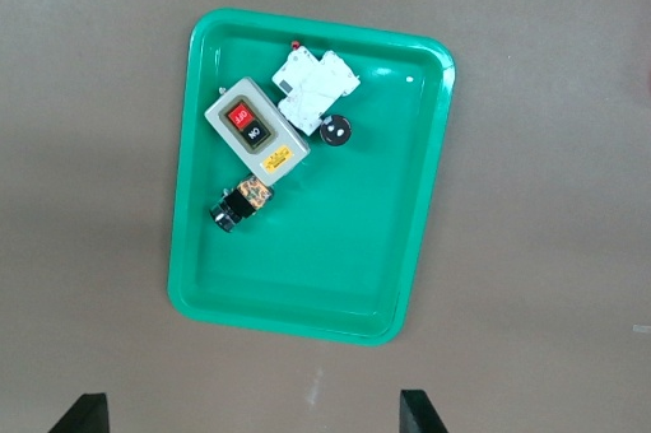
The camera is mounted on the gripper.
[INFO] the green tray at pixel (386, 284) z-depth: 0.555 m
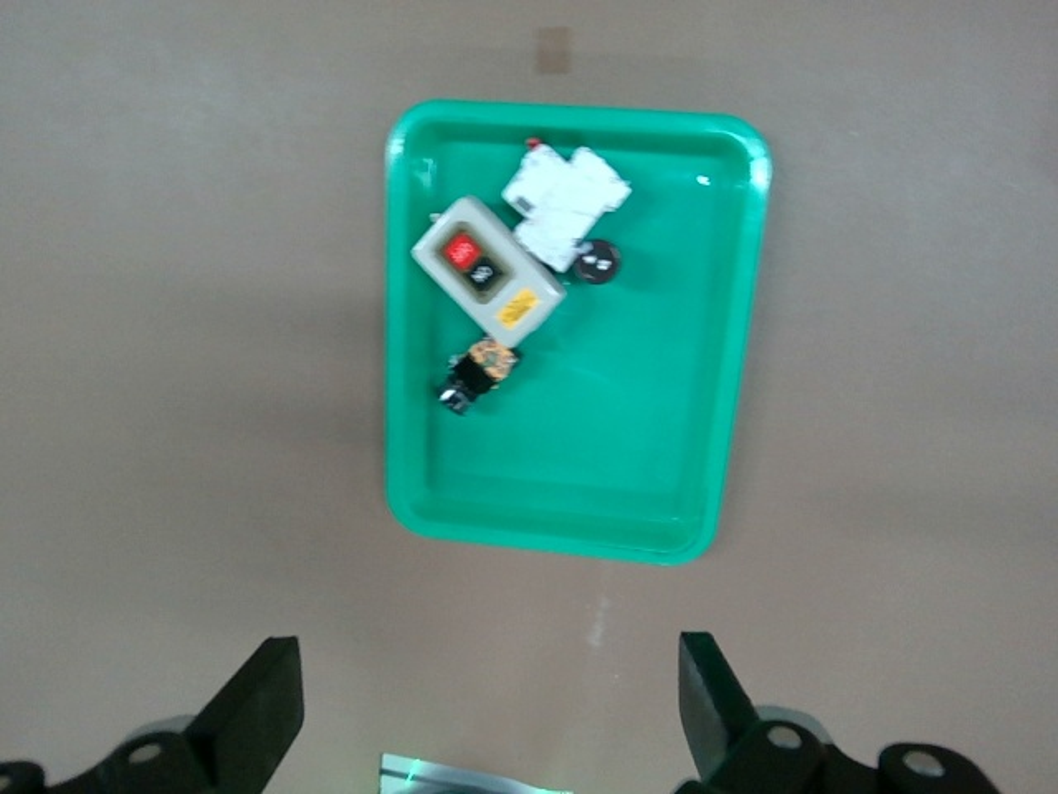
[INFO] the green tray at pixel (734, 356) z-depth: 0.456 m
